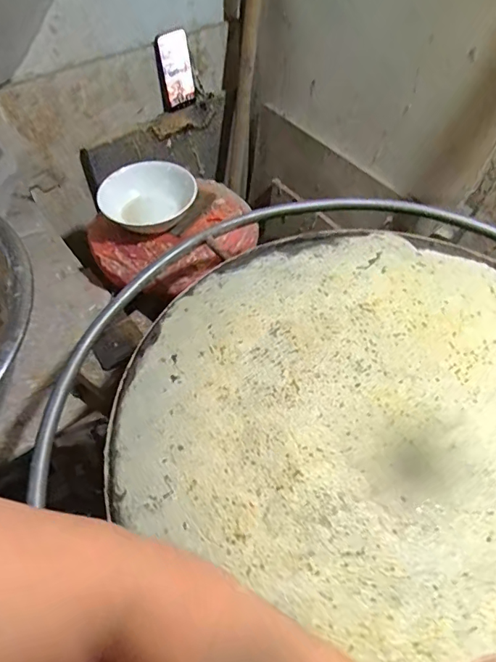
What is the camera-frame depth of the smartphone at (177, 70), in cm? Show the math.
Edge pixels: (169, 31), (181, 108)
Physical size parallel to the image plane ≈ 17.6 cm
Size in pixels = √((181 − 169)² + (108 − 31)²) = 78 px
Focal length ≈ 470 px
Distance = focal length × physical size ÷ size in pixels = 470 × 17.6 ÷ 78 = 106.1 cm
